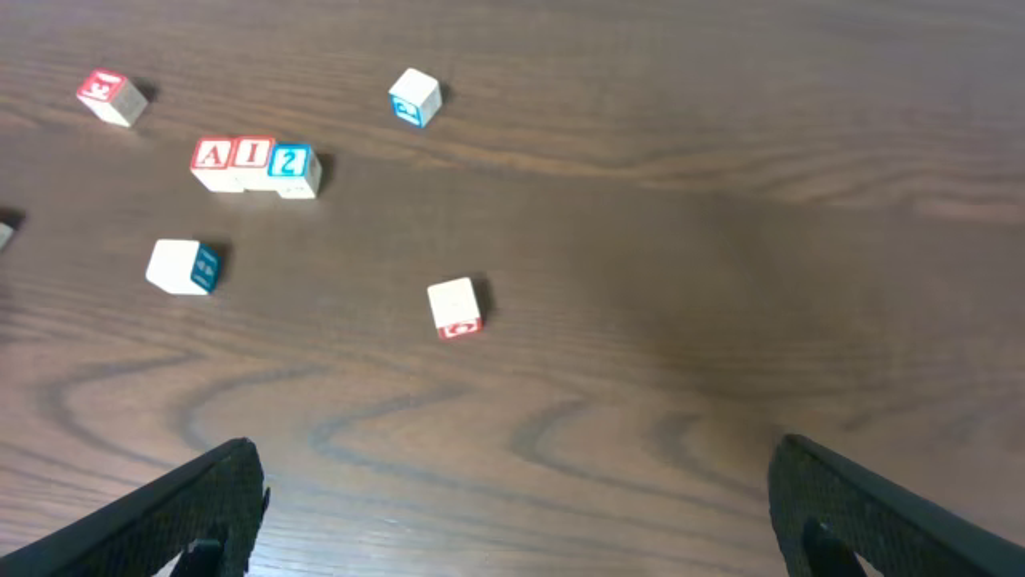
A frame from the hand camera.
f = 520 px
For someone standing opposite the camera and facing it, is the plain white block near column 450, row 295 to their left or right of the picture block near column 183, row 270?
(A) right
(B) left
B
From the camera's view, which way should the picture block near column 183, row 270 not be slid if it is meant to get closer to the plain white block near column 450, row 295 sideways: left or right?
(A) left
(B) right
A
